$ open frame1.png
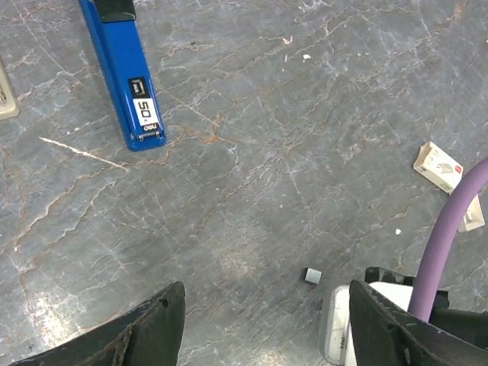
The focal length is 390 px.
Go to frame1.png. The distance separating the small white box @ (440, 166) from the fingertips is 34.4 centimetres.
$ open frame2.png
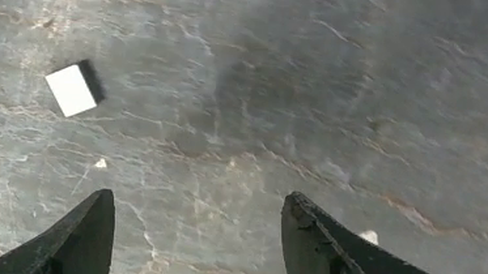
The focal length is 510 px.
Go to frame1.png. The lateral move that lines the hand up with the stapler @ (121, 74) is 10.8 centimetres to the left.
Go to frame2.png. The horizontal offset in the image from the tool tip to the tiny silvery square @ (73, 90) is 4.0 centimetres to the left.
